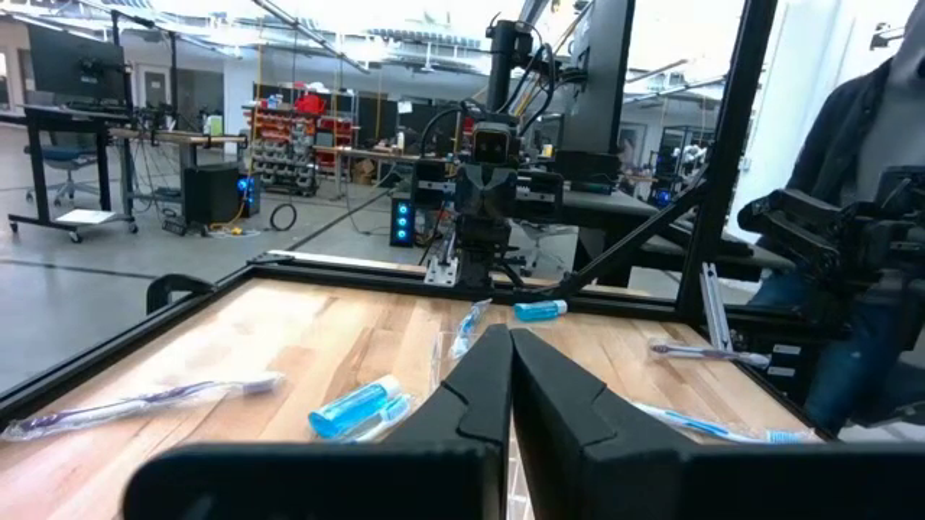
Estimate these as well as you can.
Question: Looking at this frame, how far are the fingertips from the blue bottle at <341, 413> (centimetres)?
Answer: 26.5

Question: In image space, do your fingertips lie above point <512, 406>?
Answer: yes

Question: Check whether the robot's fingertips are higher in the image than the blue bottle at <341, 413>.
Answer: yes

